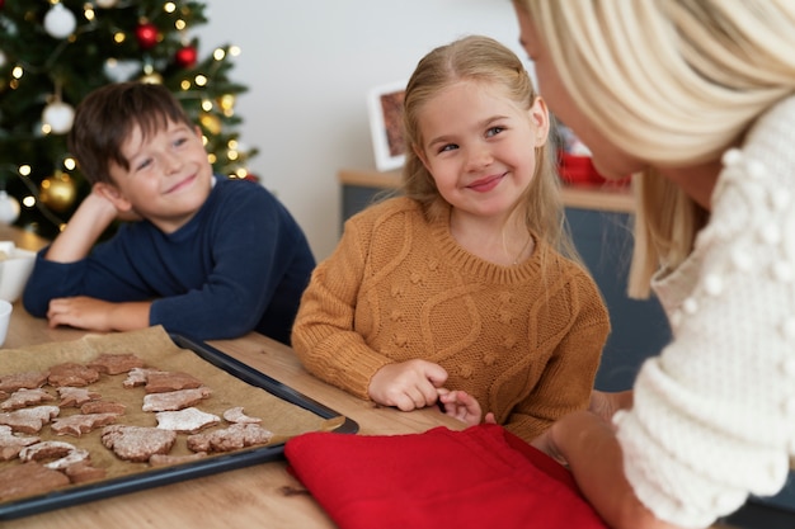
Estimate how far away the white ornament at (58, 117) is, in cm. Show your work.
Edge pixels: (58, 100), (58, 134)
Real span ≈ 11.2 cm
Span in the image = 134 - 100 = 34 px
Focal length ≈ 910 px
Distance from the camera = focal length * real span / span in the image = 910 * 11.2 / 34 = 299.8 cm
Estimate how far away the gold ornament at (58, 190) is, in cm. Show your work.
Edge pixels: (57, 170), (57, 211)
Real span ≈ 14.2 cm
Span in the image = 211 - 170 = 41 px
Distance from the camera = focal length * real span / span in the image = 910 * 14.2 / 41 = 315.2 cm
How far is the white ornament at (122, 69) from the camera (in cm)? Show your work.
Edge pixels: (103, 66), (141, 69)
Real span ≈ 13.8 cm
Span in the image = sqrt((141 - 103)^2 + (69 - 66)^2) = 38 px
Distance from the camera = focal length * real span / span in the image = 910 * 13.8 / 38 = 330.5 cm
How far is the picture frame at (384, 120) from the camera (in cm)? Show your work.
Edge pixels: (387, 84), (386, 171)
Real span ≈ 35.2 cm
Span in the image = sqrt((387 - 386)^2 + (171 - 84)^2) = 87 px
Distance from the camera = focal length * real span / span in the image = 910 * 35.2 / 87 = 368.2 cm
